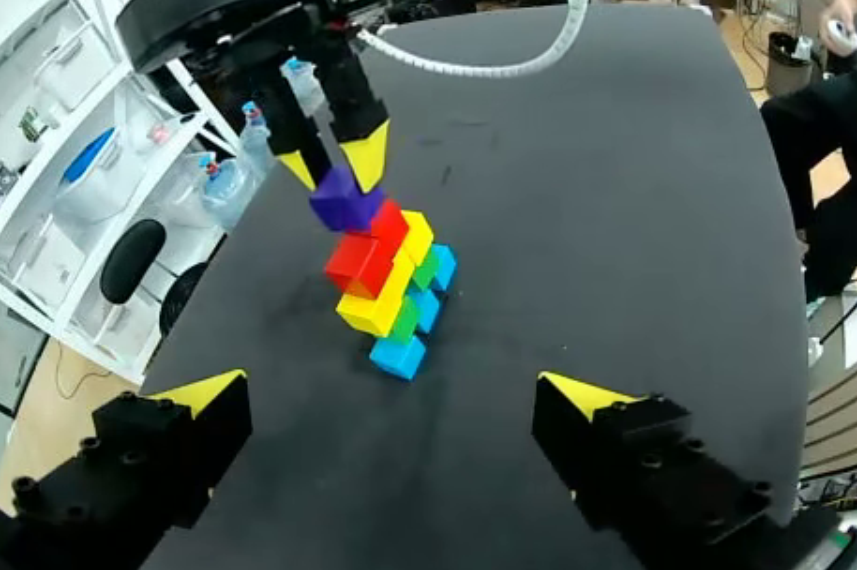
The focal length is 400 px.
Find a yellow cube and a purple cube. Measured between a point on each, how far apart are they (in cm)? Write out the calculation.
Yellow cube: pixel (374, 317), depth: about 26.0 cm
Purple cube: pixel (340, 205), depth: about 23.1 cm
Offset across the image: about 7.5 cm
Depth offset = 26.0 - 23.1 = 2.9 cm
Distance = sqrt(offset across the image^2 + depth offset^2) = sqrt(7.5^2 + 2.9^2) = 8.0 cm
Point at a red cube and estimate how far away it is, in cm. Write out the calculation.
Pixel: (360, 263)
Opposite edges: (333, 251), (384, 279)
Apparent size = sqrt((384 - 333)^2 + (279 - 251)^2) = 58 px
Actual size: about 3.9 cm
Depth = focal length * actual size / apparent size = 400 * 3.9 / 58 = 26.9 cm
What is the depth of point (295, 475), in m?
0.288
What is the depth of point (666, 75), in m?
0.400
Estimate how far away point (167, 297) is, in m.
1.148
